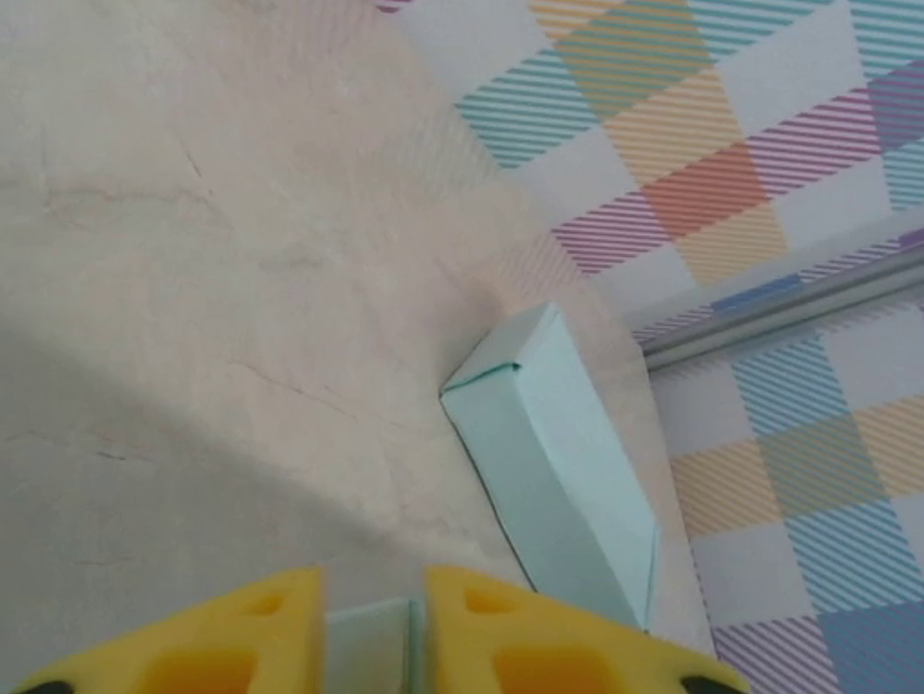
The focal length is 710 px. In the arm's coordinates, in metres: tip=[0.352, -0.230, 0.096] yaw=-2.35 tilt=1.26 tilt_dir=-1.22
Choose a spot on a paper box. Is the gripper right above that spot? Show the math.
Paper box: at (524, 406)
Where the gripper would land: (15, 669)
Offset right in the image ≈ 0.178 m
Offset up in the image ≈ 0.119 m
Image right, in the arm's axes = (cos(yaw), sin(yaw)) = (cos(-2.35), sin(-2.35)) = (-0.703, -0.711)
Image up, in the arm's axes = (-sin(yaw), cos(yaw)) = (0.711, -0.703)
Move = offset right × image right + offset up × image up = 0.178 × (-0.703, -0.711) + 0.119 × (0.711, -0.703) = (-0.041, -0.210) m
Goal = tip + move = (0.352, -0.230) + (-0.041, -0.210) = (0.311, -0.440) m
Distance to move = √((-0.041)² + (-0.210)²) = 0.214 m
Lined up (within 0.02 m)? 0.214 ≥ 0.02, so no
